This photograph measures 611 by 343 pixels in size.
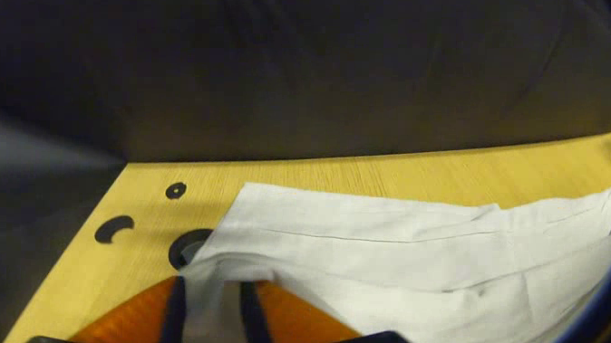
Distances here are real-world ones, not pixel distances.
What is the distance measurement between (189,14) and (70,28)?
3.56 inches

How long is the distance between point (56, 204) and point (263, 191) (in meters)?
0.292

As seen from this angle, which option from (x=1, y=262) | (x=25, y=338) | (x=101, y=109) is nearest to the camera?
(x=25, y=338)

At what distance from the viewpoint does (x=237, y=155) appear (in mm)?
289

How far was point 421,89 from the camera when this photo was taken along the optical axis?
8.68 inches

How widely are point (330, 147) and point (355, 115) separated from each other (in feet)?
0.161

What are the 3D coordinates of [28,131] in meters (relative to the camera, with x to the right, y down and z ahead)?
(-0.298, -0.045, 0.208)

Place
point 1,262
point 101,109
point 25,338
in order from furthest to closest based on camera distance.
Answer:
point 1,262 > point 101,109 > point 25,338

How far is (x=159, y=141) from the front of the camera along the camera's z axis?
0.259 metres

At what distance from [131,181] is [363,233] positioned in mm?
259

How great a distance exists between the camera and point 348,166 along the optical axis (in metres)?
0.310

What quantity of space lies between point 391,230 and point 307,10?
0.645 ft

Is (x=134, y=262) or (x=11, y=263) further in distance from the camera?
(x=11, y=263)

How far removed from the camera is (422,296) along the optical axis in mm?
181

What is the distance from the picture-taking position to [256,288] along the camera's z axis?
0.137m

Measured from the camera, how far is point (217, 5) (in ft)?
0.467

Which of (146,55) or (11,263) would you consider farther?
(11,263)

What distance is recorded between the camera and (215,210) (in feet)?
0.859

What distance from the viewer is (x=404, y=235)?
0.231m

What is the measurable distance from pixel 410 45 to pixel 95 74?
241 mm

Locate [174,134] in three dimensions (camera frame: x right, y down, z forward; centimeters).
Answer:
(-12.1, -3.9, 24.9)

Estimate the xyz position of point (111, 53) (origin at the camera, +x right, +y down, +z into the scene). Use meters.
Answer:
(-0.133, -0.097, 0.157)
